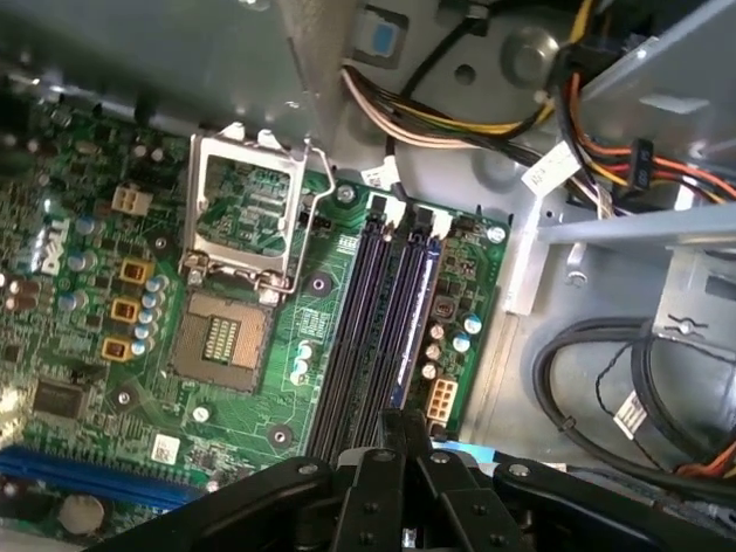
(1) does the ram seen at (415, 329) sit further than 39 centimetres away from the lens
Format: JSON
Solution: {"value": false}
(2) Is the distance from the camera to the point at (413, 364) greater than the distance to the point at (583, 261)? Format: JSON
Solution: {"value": false}
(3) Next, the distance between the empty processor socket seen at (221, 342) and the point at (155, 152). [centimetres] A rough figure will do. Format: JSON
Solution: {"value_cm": 9}
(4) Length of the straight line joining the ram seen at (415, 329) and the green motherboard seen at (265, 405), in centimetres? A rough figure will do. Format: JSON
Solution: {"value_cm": 8}
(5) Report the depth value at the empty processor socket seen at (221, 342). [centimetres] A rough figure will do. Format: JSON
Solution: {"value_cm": 21}
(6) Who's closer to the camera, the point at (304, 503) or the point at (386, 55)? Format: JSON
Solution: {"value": "point at (304, 503)"}
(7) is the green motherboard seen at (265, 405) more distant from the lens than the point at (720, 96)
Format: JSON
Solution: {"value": true}
